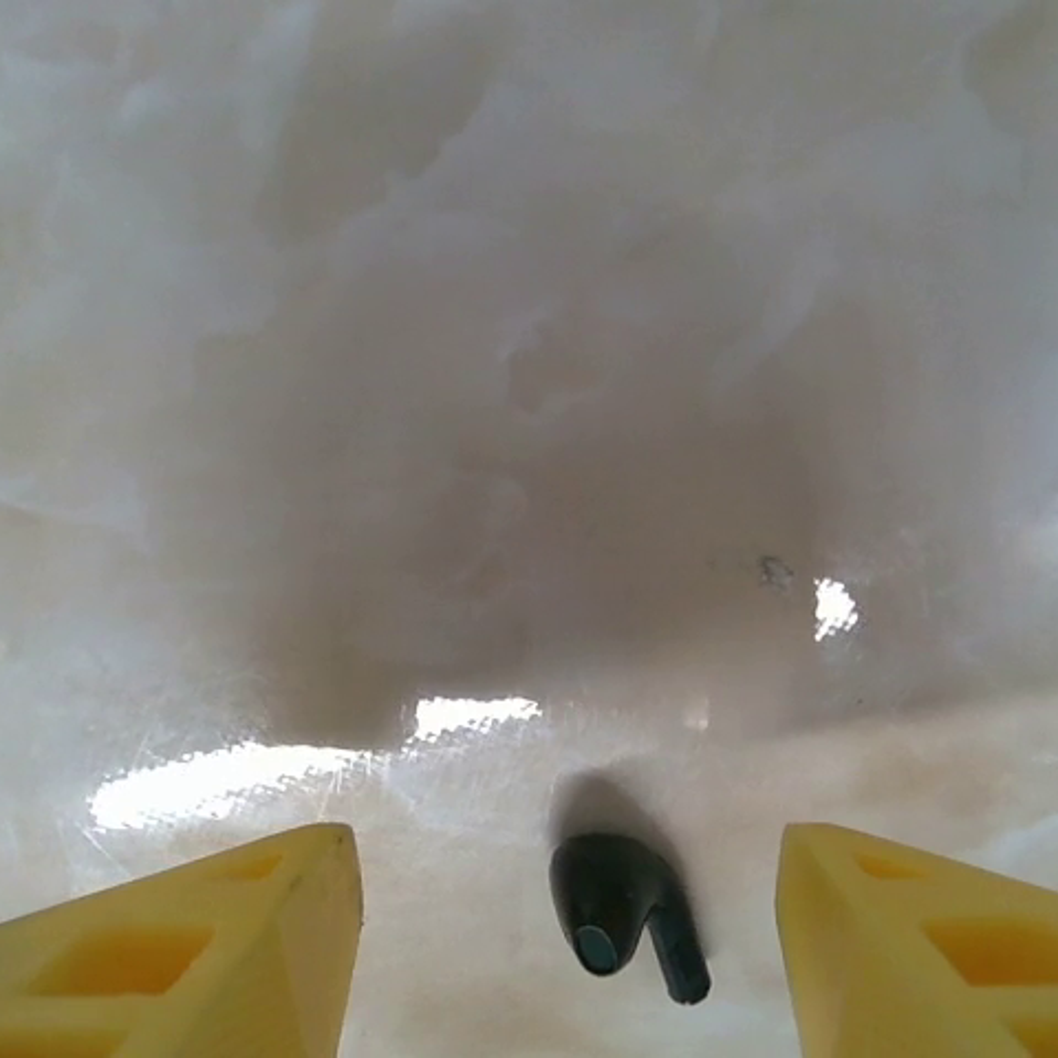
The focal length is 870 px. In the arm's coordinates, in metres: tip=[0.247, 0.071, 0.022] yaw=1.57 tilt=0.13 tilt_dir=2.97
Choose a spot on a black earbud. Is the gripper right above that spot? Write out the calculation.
Black earbud: pixel (620, 900)
Spot straight below the gripper: (566, 779)
Error right in the image: about 0.006 m
Error up in the image: about -0.011 m
Image right, in the arm's axes = (cos(yaw), sin(yaw)) = (cos(1.57), sin(1.57)) = (0.001, 1.000)
Image up, in the arm's axes = (-sin(yaw), cos(yaw)) = (-1.000, 0.001)
Move = error right * image right + error up * image up = 0.006 * (0.001, 1.000) + (-0.011) * (-1.000, 0.001) = (0.011, 0.006) m
Goal = tip + move = (0.247, 0.071) + (0.011, 0.006) = (0.258, 0.077) m
Distance to move = sqrt(0.011^2 + 0.006^2) = 0.013 m
Lined up (within 0.02 m)? 0.013 < 0.02, so yes
